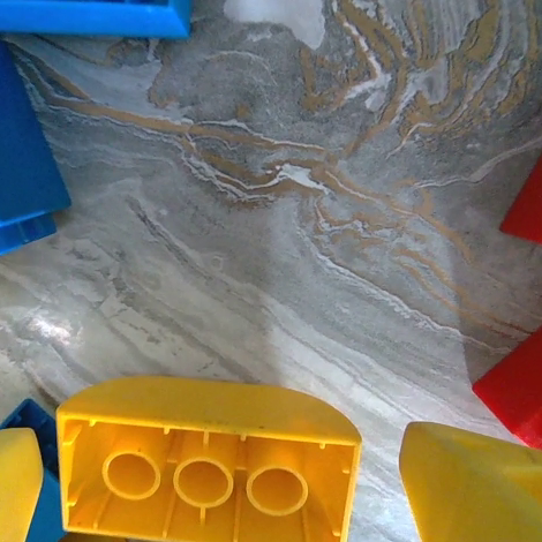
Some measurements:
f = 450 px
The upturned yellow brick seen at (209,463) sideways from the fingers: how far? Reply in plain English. Just about 0.1 inches left.
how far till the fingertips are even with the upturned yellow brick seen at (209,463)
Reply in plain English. Around 0.3 inches forward.
